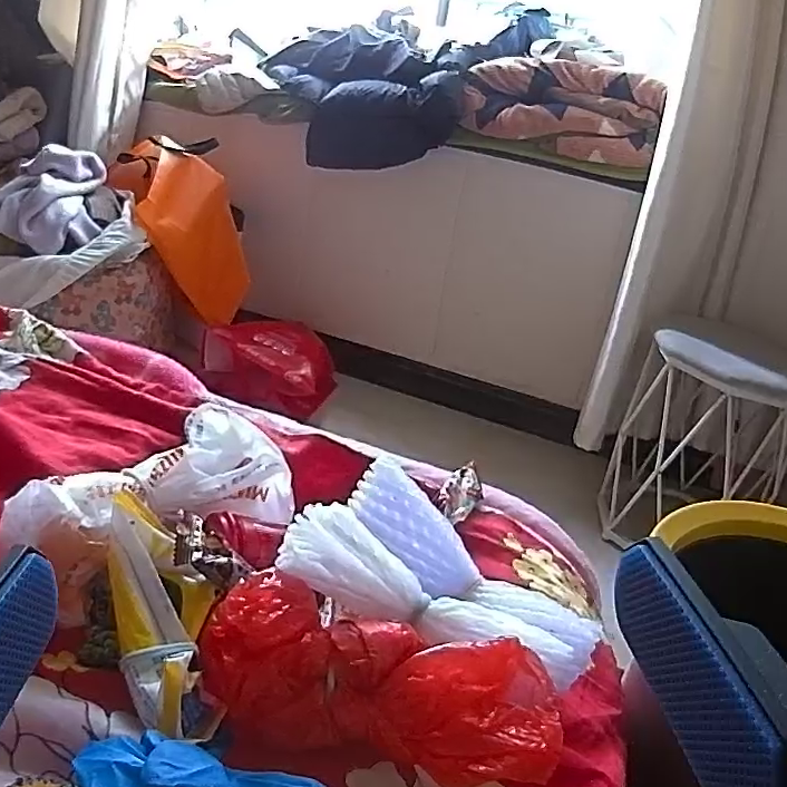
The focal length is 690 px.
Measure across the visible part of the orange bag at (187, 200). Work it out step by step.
Actual size ≈ 46.7 cm
Opposite edges: (147, 139), (246, 289)
Size in the image = sqrt((246 - 147)^2 + (289 - 139)^2) = 180 px
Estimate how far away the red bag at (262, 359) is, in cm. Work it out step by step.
Actual size ≈ 34.3 cm
Opposite edges: (204, 342), (334, 382)
Size in the image = sqrt((334 - 204)^2 + (382 - 342)^2) = 136 px
Distance from the camera = focal length * actual size / size in the image = 690 * 34.3 / 136 = 174.0 cm
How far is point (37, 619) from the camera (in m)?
0.099
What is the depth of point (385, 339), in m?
1.812
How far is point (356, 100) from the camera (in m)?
1.575
